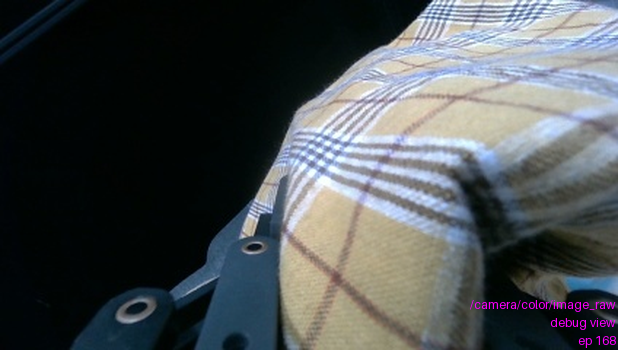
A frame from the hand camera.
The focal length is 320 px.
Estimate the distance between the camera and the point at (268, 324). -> 0.060 metres
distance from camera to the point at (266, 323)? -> 0.060 metres
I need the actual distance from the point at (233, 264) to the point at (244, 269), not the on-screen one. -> 0.003 metres
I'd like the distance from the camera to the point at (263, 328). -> 0.059 metres
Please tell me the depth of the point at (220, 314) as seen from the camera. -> 0.062 metres
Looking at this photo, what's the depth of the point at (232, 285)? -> 0.069 metres
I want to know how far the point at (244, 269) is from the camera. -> 0.073 metres
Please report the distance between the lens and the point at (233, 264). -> 0.075 metres
